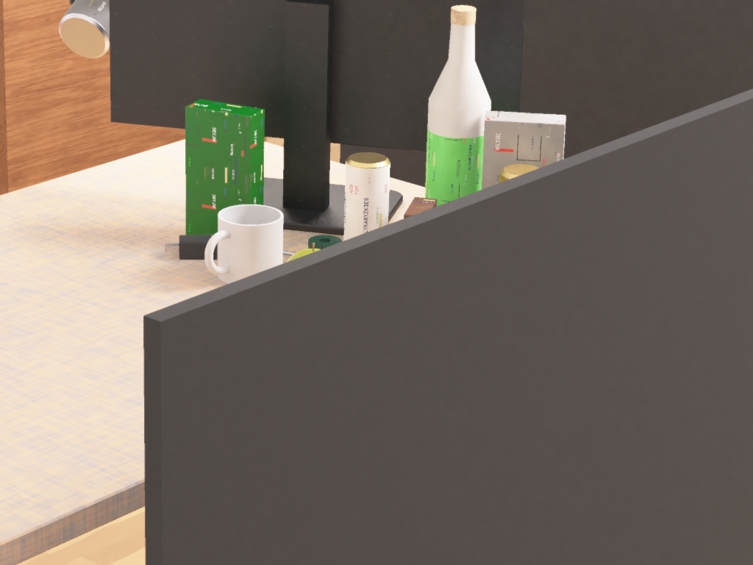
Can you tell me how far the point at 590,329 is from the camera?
2491 mm

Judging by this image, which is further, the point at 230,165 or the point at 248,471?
the point at 230,165

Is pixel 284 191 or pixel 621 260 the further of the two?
pixel 284 191

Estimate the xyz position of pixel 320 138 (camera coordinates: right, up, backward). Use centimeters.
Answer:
(-7.1, 18.1, -303.6)

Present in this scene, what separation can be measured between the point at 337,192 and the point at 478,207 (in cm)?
87.8

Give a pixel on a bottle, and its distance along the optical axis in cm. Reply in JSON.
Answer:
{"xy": [457, 117], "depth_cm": 289.9}

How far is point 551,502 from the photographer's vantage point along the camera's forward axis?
2.52 metres

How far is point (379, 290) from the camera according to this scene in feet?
7.19

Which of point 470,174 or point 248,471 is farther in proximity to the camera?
point 470,174

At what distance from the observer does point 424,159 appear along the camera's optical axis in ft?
11.70

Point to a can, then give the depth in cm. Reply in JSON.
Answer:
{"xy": [366, 193], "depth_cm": 286.6}

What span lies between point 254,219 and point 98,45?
477mm

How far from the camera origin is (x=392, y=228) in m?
2.20

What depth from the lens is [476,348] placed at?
2.33 metres

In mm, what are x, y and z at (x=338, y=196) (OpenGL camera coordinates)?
(-49, 111, -3127)

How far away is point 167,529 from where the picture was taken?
6.695ft

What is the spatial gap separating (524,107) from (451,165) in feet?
1.72

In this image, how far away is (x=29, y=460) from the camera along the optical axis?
2.37 metres

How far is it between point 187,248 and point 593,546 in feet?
2.11
